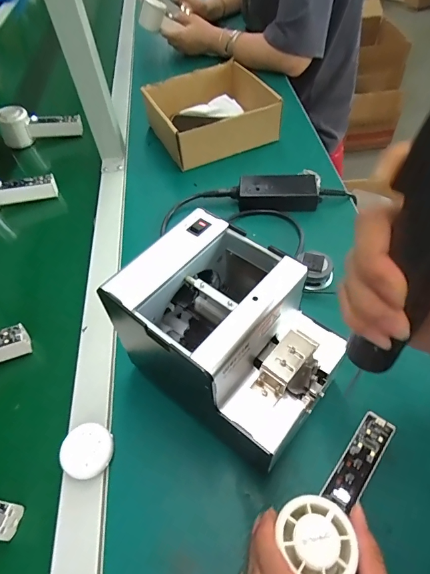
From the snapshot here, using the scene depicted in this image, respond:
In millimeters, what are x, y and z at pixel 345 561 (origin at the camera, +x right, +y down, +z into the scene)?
(90, 189, 256)

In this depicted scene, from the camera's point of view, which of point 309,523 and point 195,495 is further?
point 195,495

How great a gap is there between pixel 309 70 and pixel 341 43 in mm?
83

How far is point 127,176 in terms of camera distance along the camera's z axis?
0.662 m

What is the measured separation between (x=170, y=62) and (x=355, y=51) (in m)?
0.474

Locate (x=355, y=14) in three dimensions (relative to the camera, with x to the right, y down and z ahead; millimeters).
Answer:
(311, -602, 823)

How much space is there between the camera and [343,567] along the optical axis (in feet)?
0.832

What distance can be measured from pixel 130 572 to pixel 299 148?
0.654 m

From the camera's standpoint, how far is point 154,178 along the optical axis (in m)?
0.656

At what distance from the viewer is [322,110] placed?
1008 millimetres

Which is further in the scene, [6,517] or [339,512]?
[6,517]

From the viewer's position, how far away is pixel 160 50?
3.270ft

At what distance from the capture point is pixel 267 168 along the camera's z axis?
2.252 feet

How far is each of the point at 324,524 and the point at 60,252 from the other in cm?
87.1

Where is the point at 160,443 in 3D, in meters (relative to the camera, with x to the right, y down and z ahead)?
(-0.055, 0.157, 0.375)

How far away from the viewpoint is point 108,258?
538mm

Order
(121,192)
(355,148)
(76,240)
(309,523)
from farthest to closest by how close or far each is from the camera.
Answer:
(355,148) > (76,240) > (121,192) > (309,523)

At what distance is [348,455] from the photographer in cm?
31.9

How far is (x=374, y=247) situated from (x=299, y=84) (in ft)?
2.866

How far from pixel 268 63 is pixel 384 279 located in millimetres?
862

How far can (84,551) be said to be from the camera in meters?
0.319

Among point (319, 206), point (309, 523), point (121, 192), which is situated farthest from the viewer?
point (121, 192)
